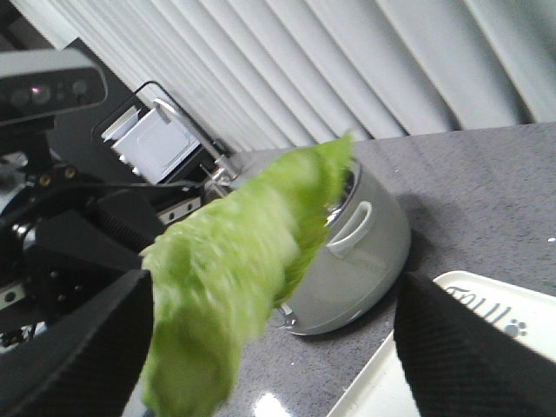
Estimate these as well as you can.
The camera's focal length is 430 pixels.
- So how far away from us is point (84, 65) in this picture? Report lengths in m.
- 0.209 metres.
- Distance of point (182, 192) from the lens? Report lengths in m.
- 0.258 metres.
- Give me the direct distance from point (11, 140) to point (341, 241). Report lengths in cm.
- 34.6 centimetres.
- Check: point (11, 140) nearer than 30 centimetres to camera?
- Yes.
